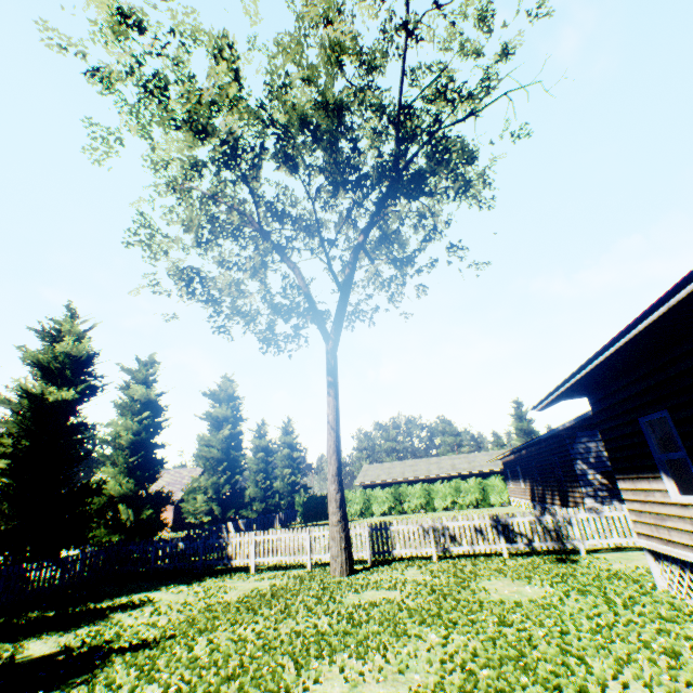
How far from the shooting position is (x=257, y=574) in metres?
14.2

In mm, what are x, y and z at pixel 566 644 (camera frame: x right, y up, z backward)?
(3562, -4823, -5602)

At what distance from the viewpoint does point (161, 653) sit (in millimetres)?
6684

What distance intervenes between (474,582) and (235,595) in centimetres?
719

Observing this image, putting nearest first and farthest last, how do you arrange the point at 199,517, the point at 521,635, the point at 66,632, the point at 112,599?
the point at 521,635, the point at 66,632, the point at 112,599, the point at 199,517

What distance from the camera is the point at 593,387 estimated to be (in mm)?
8398

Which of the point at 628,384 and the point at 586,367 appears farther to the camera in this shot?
the point at 628,384

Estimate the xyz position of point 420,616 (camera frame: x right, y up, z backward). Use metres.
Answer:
(1.55, -5.63, -7.22)

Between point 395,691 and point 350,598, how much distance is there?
16.3 ft

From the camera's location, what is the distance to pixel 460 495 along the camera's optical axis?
35875 millimetres

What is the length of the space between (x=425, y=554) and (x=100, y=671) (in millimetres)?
10089

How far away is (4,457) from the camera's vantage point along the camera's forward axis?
1358 cm

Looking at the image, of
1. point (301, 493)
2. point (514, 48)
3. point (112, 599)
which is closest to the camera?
point (112, 599)

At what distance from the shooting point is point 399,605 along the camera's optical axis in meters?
8.03

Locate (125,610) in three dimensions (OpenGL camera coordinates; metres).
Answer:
(-6.25, -7.44, -9.77)

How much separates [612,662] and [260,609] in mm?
7515

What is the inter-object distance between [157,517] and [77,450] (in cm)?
810

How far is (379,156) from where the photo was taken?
15.1m

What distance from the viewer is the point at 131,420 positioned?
2155 cm

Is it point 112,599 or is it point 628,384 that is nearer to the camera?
point 628,384

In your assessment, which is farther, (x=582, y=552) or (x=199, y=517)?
(x=199, y=517)

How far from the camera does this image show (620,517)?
11836 millimetres

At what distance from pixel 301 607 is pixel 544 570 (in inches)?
275
